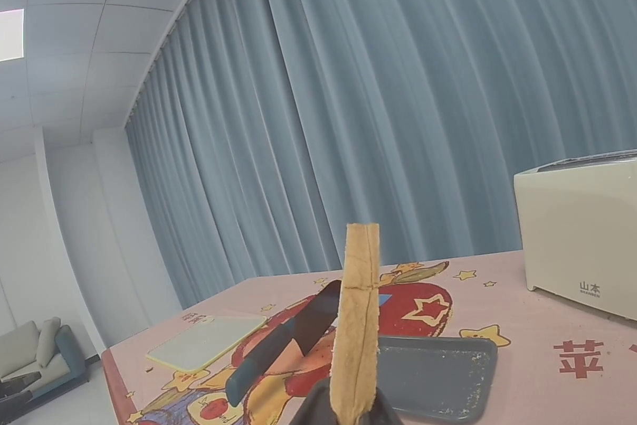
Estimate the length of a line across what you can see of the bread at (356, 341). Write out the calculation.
Actual span ≈ 1.3 cm
Endpoints: (334, 340), (377, 342)
Apparent span = sqrt((377 - 334)^2 + (342 - 340)^2) = 43 px
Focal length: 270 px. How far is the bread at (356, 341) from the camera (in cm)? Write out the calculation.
Distance = focal length * actual span / apparent span = 270 * 1.3 / 43 = 8.2 cm
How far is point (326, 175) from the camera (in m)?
1.277
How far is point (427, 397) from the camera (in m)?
0.217
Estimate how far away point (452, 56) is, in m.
0.838
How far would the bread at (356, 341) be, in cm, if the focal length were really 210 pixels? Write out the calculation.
Distance = focal length * actual span / apparent span = 210 * 1.3 / 43 = 6.3 cm
